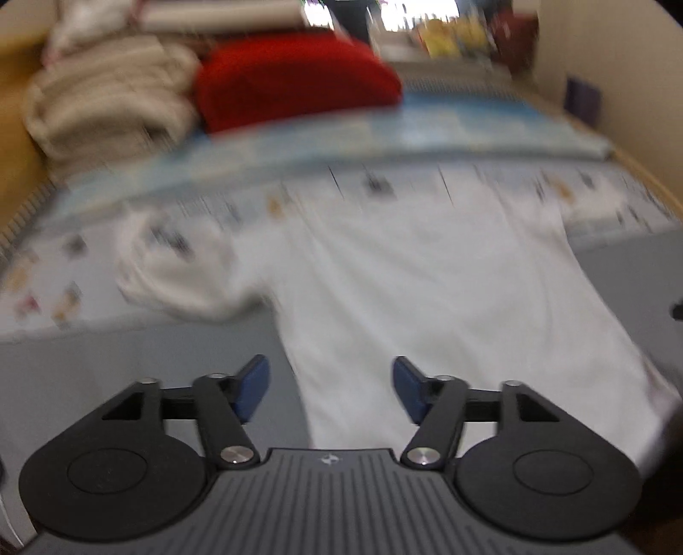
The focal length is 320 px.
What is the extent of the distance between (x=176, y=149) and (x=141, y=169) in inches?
4.40

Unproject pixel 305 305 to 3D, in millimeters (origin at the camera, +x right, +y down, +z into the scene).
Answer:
(-31, 22, 368)

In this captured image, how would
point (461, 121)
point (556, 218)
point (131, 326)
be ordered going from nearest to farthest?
point (131, 326) → point (556, 218) → point (461, 121)

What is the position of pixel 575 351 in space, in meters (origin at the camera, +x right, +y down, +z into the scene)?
(0.295, 0.079, 0.297)

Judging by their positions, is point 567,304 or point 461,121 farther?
point 461,121

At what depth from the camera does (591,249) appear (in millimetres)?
428

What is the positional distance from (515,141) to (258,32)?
799 millimetres

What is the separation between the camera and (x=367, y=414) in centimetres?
27.4

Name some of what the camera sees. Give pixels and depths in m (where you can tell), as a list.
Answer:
- grey mat (128, 363): 0.319 m
- printed sheet (51, 273)
- red cushion (295, 81): 0.708 m
- white T-shirt (427, 299): 0.366 m
- beige folded blanket (107, 103): 0.599 m

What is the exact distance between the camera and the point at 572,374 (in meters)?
0.277

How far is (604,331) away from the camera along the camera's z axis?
12.14 inches

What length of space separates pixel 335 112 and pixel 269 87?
0.666ft

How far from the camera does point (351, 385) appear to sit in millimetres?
295

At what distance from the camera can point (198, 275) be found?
394 mm

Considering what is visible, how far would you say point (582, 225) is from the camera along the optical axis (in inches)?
18.82

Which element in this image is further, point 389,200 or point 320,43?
point 320,43

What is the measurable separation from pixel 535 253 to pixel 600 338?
6.68 inches

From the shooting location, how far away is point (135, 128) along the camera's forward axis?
0.681 m
